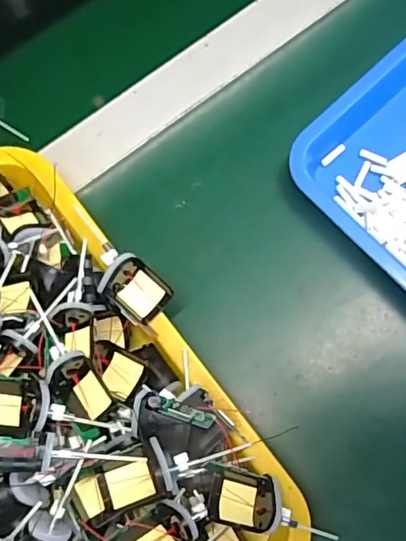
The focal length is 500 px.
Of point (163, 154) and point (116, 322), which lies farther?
point (163, 154)

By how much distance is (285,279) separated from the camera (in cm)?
40.6

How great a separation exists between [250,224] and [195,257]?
0.053m

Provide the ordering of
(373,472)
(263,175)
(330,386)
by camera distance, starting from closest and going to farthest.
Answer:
1. (373,472)
2. (330,386)
3. (263,175)

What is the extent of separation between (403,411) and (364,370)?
1.71 inches

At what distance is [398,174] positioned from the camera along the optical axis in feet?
1.307

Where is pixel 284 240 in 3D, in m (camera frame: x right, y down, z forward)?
(0.069, -0.023, 0.411)

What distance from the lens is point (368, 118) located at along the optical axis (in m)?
0.414

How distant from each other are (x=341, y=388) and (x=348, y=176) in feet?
0.573

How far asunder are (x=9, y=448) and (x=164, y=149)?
0.254 meters

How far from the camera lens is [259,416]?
0.373 metres

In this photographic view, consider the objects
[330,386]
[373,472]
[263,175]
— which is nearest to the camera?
[373,472]

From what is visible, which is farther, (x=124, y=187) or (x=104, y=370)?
(x=124, y=187)

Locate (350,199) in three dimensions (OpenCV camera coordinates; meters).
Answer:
(0.120, -0.055, 0.397)

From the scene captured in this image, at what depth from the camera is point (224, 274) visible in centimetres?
41.5

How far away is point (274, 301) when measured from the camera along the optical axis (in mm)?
404

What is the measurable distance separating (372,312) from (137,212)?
20.8 cm

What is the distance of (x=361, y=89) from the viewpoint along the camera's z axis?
40.6 centimetres

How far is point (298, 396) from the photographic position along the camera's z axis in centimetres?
37.7

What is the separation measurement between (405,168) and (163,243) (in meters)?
0.206

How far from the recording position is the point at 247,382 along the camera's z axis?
1.266ft

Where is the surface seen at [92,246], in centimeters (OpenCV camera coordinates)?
(-7.6, -1.4, 37.9)

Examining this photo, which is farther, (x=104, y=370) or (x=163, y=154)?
(x=163, y=154)
